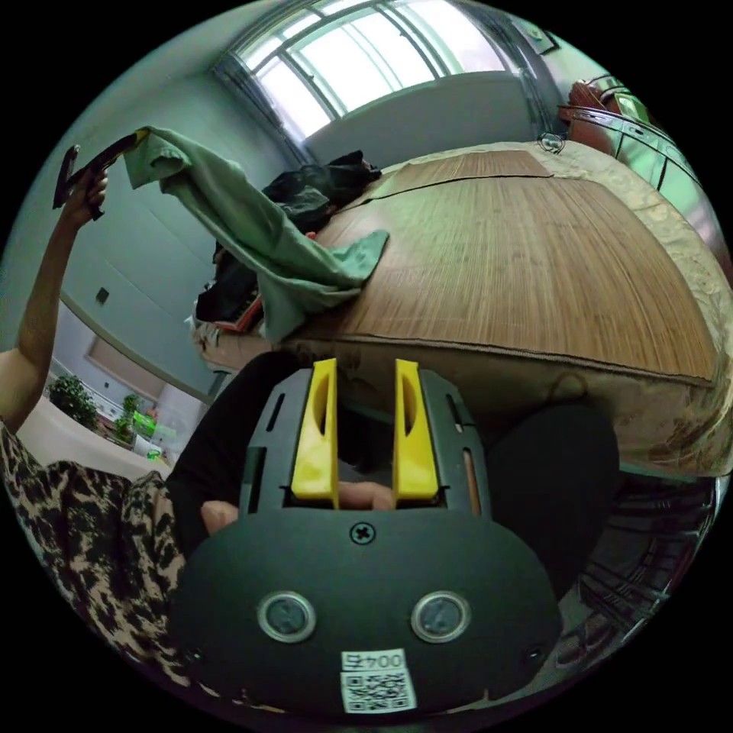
Query: how far away is the spot at [398, 214] from the camera in this shot
(Unit: millimeters) Leave out the unit.
Result: 524
Query: What distance separates the spot at [515, 283] from the camera? (Unit: millimeters) Leave out the unit.
Result: 240
Query: the spot at [227, 421] or the spot at [381, 225] nearer to camera
Result: spot at [227, 421]
Query: Along the viewing direction, how far away is the spot at [196, 369]? (Unit: millimeters) Leave out the unit.
Result: 1586
Query: From the camera's point of view, which is nearer: the spot at [305, 450] or the spot at [360, 302]?
Result: spot at [305, 450]
Query: Give the 3D distance separating the spot at [515, 283] and the spot at [305, 450]. (Unit: millimeters) Leave out the unit.
Result: 321
Query: Can you measure the spot at [360, 302] to the spot at [227, 421]? (Unit: millimeters) Leave out the unit.
Result: 313
